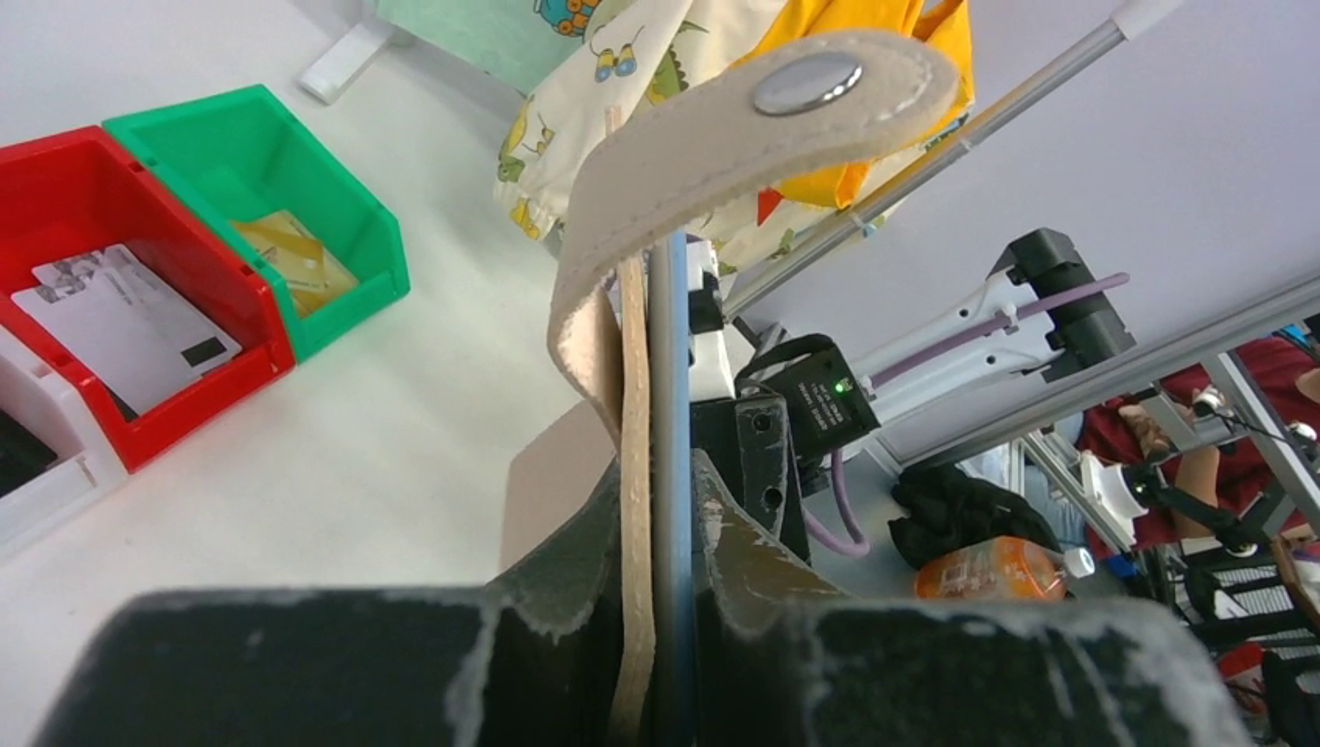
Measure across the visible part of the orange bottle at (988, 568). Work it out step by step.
Physical span ≈ 19.4 cm
Endpoints: (922, 568), (1093, 568)
Apparent span = 1093 - 922 = 171 px
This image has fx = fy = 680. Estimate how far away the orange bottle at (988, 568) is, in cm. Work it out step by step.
Distance = focal length * physical span / apparent span = 680 * 19.4 / 171 = 77.1 cm
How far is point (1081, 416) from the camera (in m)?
1.657
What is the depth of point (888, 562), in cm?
87.0
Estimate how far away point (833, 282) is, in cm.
90.7
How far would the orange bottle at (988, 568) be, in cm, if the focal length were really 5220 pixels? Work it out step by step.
Distance = focal length * physical span / apparent span = 5220 * 19.4 / 171 = 592.2 cm
